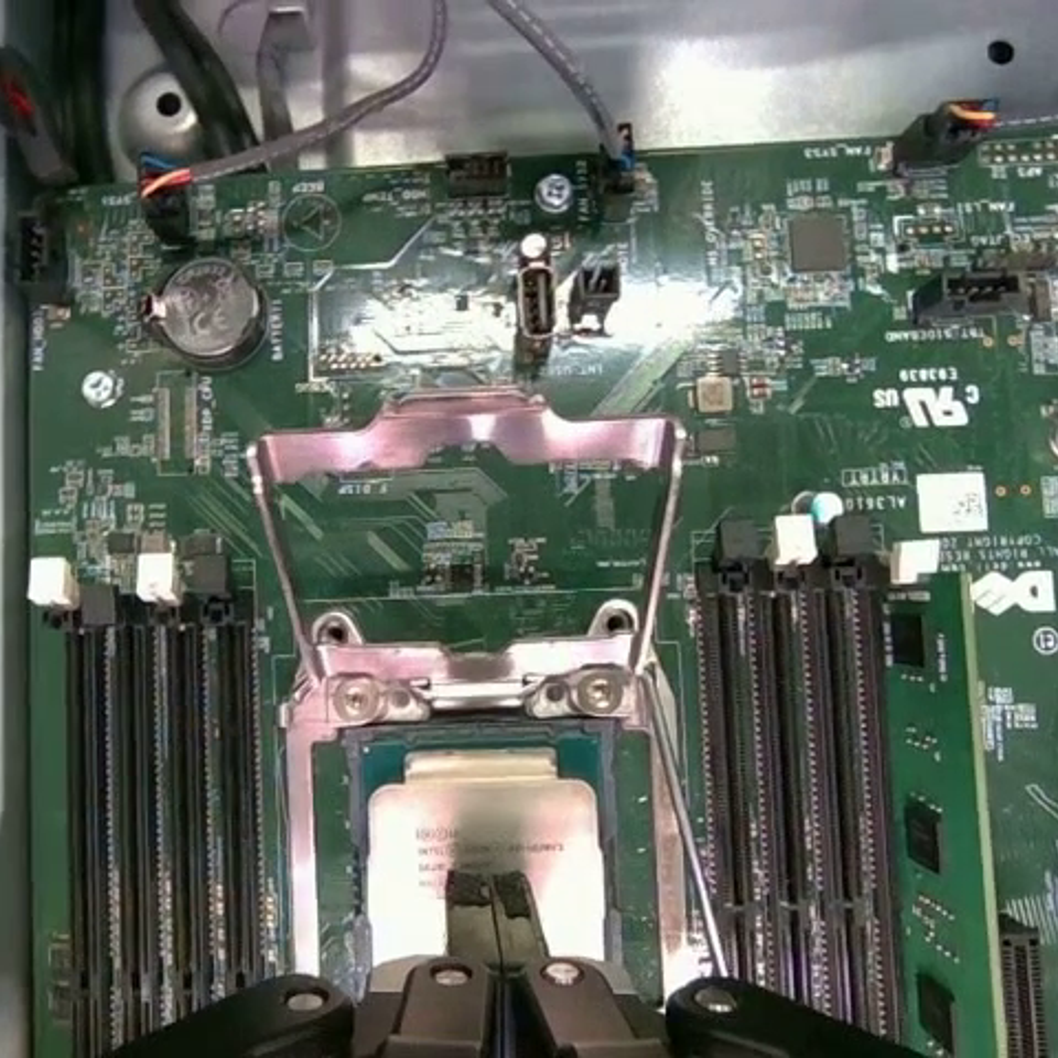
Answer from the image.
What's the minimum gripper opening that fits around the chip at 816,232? I'd say 0.012 m.
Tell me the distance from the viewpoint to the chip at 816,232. The depth is 0.174 m.
